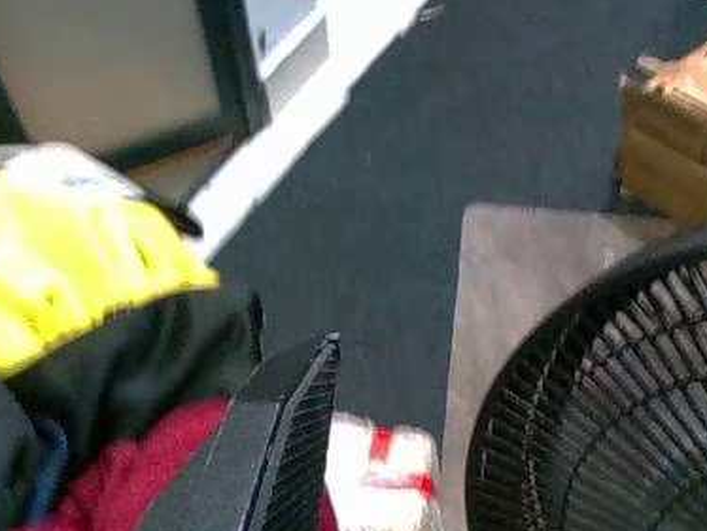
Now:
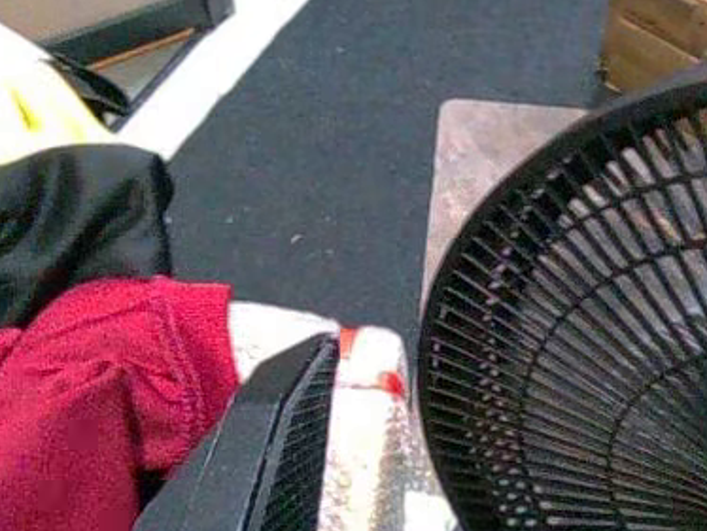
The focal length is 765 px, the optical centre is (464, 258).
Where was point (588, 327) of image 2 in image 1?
[624, 442]
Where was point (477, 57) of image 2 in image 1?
[498, 165]
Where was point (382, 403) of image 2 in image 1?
[416, 502]
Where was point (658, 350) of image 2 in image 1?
[688, 462]
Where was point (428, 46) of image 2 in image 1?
[452, 154]
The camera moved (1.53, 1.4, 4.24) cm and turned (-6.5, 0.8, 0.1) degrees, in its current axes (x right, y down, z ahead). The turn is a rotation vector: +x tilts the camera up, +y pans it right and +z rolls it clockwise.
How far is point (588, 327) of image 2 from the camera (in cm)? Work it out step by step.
Same point in image 1: (624, 442)
Lens distortion: small
With the camera's turn undone = (624, 442) rotated by (6.5, -0.8, -0.1) degrees = (610, 352)
Disparity in y = 352 - 327 = 25 px
Pixels from centre = 352 - 258 = 94 px
Depth = (focal length * move down - pixels from centre * move ahead) / disparity = (765 * 1.4 - 94 * 4.24) / 25 = (1071 - 398.56) / 25 = 672.44 / 25 = 26.9 cm
